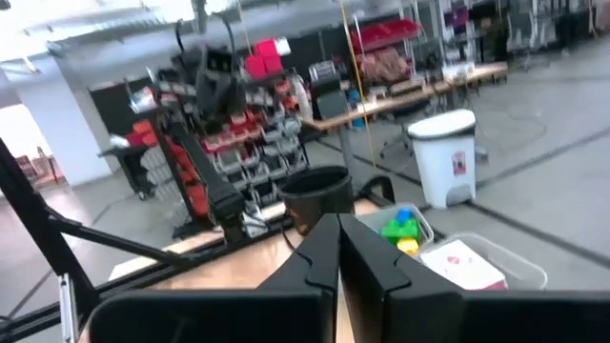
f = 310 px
> How far does pixel (x=49, y=155) lie from the point of view of this shot? (in meters) Number only.
4.57
> How far is pixel (x=204, y=156) from where the picture was taken? (in meters) Number only.
0.78
> Compute the norm of the vector from pixel (x=7, y=58) to pixel (x=49, y=155). (in meters) Number only.
1.36
> in the picture how much farther away pixel (x=70, y=195) is than pixel (x=448, y=189)
(in meters) Number only.
2.90
> Length of the straight line joining pixel (x=472, y=14) and pixel (x=204, y=156)? (in meters) Number only.
5.90
